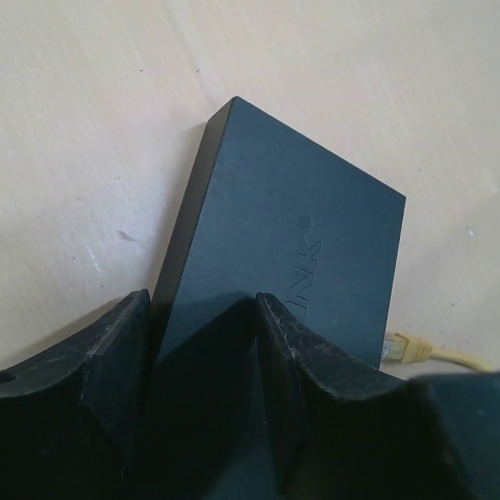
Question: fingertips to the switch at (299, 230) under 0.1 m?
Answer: Yep.

